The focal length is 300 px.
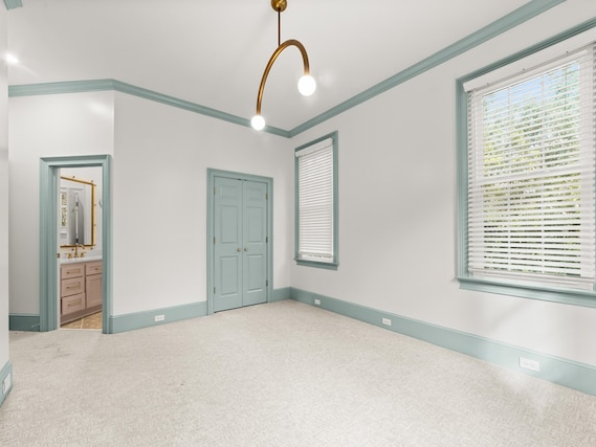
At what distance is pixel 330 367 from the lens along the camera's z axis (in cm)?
261

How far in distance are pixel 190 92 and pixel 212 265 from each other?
7.87 ft

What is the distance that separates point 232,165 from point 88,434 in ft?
11.9

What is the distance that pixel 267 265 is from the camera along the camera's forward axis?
509 centimetres

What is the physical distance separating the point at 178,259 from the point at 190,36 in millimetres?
2696

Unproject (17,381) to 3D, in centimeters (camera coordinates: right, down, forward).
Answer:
(-228, 129, 249)

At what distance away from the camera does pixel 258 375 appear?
2517 mm

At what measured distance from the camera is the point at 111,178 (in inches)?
145

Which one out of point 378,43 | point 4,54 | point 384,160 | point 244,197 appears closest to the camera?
point 4,54

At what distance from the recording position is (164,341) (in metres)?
3.32

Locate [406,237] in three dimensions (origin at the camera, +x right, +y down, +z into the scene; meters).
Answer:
(1.26, 0.16, 3.36)

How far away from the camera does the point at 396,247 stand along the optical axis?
3479 millimetres

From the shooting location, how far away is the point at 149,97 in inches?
154

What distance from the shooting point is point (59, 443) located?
1.75m

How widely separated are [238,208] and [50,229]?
7.71 feet

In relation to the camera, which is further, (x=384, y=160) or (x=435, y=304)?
(x=384, y=160)

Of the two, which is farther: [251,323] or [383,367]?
[251,323]

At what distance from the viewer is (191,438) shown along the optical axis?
176cm

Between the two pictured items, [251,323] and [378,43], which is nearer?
[378,43]

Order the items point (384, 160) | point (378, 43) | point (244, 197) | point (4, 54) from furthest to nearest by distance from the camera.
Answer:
point (244, 197) → point (384, 160) → point (378, 43) → point (4, 54)

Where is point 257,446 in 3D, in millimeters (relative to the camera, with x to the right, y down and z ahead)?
(-229, 1262, 1681)

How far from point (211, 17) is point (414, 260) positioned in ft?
10.1

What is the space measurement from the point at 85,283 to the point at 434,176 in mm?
5113
